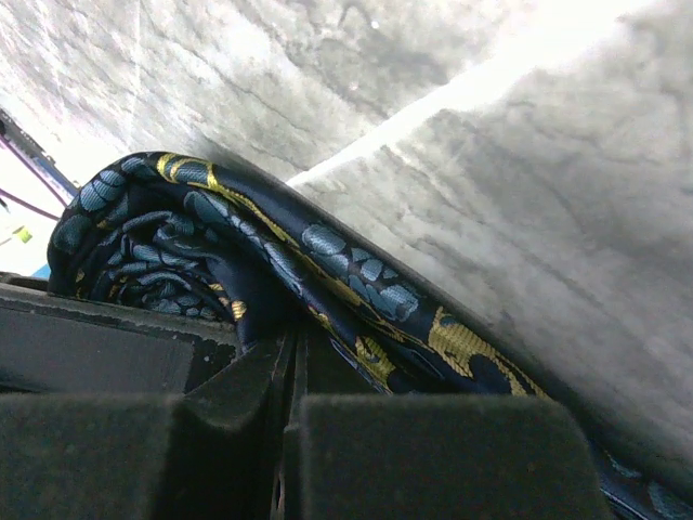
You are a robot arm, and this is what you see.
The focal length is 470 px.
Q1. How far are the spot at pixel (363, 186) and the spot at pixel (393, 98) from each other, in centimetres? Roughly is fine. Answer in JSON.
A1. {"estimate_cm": 2}

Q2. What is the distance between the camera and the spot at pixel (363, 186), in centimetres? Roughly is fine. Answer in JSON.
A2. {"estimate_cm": 8}

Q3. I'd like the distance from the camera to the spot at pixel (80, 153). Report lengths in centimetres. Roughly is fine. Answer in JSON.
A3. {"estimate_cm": 25}

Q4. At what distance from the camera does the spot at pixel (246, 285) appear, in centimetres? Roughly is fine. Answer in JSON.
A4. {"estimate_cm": 12}

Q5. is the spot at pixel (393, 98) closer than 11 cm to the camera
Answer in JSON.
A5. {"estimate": true}

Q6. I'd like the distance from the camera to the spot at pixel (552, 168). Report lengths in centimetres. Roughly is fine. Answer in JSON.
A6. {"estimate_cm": 5}

